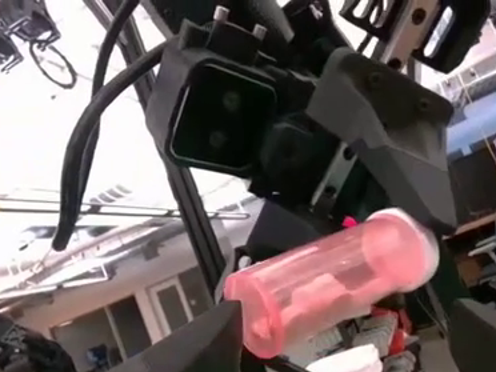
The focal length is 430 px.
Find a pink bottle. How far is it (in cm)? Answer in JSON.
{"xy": [316, 287], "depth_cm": 10.5}
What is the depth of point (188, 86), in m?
0.17
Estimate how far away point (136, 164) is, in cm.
425.8
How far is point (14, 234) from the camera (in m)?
4.40
